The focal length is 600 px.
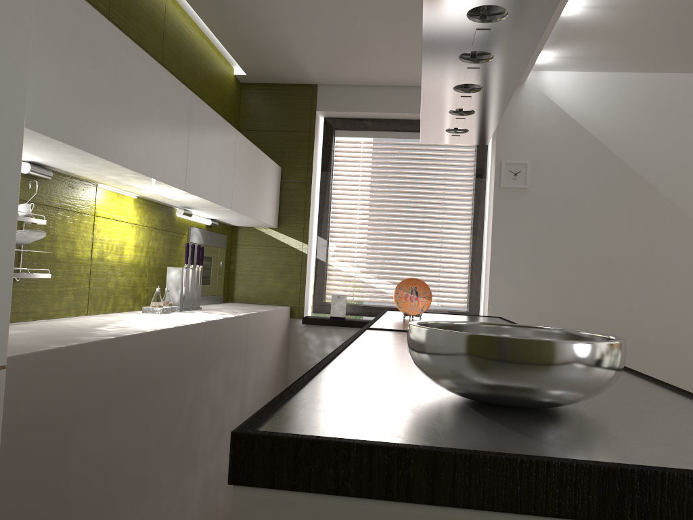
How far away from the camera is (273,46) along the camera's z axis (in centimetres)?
360

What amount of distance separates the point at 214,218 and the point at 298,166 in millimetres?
804

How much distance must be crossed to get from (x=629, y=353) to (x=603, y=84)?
5.76ft

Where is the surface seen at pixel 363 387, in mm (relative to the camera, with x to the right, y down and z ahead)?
(27, 197, 929)

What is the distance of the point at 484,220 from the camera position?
4255mm

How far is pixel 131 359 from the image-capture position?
74.0 inches

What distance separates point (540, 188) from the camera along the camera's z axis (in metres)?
3.96

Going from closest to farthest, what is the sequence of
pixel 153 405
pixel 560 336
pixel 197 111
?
1. pixel 560 336
2. pixel 153 405
3. pixel 197 111

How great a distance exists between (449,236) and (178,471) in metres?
2.63

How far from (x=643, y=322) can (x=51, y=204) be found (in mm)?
3462

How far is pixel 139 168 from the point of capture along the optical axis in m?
2.13

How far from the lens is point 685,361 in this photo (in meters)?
3.81

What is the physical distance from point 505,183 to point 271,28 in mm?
1777

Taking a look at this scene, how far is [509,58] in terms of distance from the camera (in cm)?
180

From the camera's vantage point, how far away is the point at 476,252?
4250mm

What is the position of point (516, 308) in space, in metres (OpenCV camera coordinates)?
(1.11, 0.32, 3.94)

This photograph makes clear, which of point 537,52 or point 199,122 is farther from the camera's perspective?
point 537,52

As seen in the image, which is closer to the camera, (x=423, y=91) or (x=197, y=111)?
(x=423, y=91)

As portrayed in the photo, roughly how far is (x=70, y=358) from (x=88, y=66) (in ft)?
2.83

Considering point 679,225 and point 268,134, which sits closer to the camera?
point 679,225

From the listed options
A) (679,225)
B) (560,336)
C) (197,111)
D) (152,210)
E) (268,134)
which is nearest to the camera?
(560,336)

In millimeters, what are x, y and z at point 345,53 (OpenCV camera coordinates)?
(-6, -1255, 3642)

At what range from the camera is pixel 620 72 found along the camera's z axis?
12.9ft
